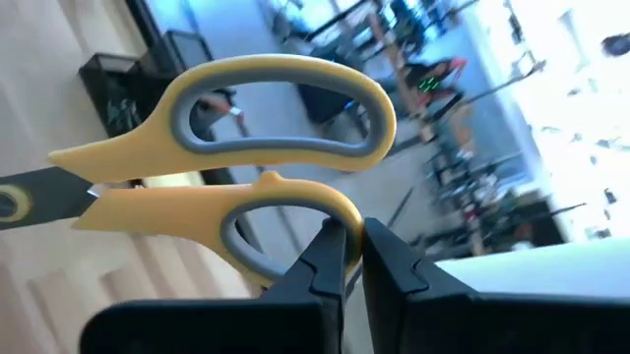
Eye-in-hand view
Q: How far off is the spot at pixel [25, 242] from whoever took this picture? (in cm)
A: Around 26.2 centimeters.
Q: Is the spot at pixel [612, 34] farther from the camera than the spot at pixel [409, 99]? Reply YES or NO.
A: YES
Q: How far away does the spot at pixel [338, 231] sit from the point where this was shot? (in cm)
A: Around 9.2 centimeters.
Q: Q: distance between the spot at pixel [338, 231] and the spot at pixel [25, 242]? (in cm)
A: About 30.5 centimeters.
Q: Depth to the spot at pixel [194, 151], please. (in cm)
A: Looks like 10.1 centimeters.
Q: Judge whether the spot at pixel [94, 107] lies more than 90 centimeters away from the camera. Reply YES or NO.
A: NO
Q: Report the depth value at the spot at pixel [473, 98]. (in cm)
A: The depth is 360.5 centimeters.
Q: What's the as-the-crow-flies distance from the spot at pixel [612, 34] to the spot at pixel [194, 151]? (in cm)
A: roughly 464.1 centimeters
